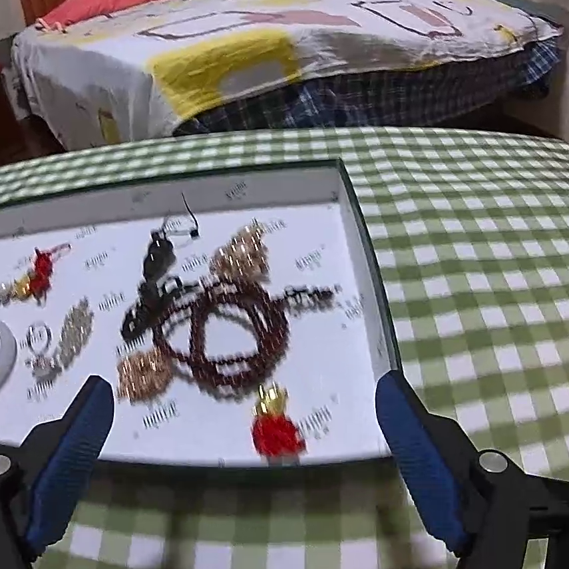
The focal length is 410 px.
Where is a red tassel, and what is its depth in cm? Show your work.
Location: (274, 434)
Opposite edges: (252, 436), (301, 436)
Span in pixels = 301 − 252 = 49 px
Physical span ≈ 2.1 cm
Depth = focal length × physical span ÷ span in pixels = 410 × 2.1 ÷ 49 = 17.6 cm
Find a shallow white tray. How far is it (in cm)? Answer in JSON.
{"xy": [319, 245], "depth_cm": 26.0}
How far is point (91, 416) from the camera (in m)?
0.096
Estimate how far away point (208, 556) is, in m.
0.135
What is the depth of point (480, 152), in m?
0.361
